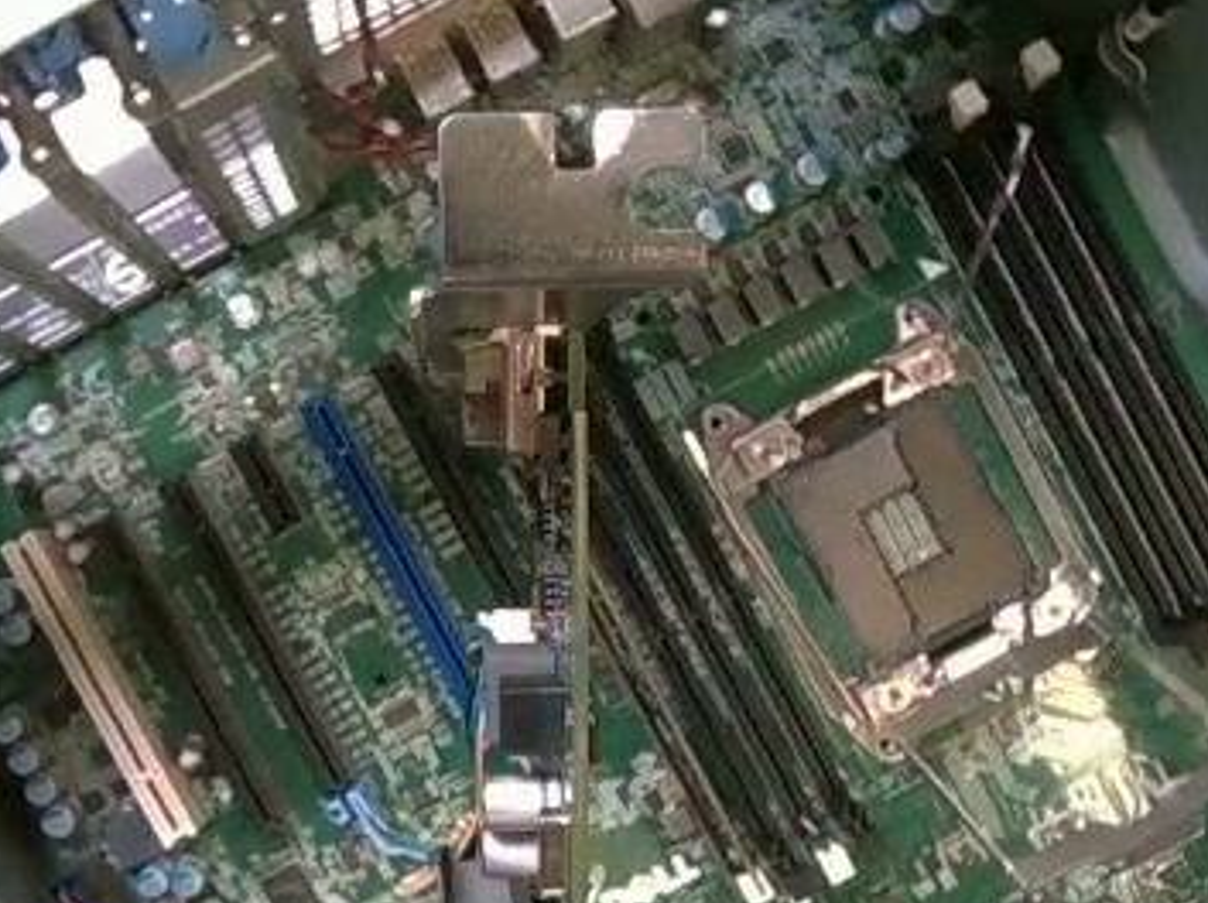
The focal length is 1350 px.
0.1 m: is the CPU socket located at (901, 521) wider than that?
no
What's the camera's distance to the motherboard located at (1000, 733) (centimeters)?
34.1 cm
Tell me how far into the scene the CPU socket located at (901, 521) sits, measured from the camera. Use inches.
13.4 in
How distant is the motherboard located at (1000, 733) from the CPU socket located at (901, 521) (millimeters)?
60 mm
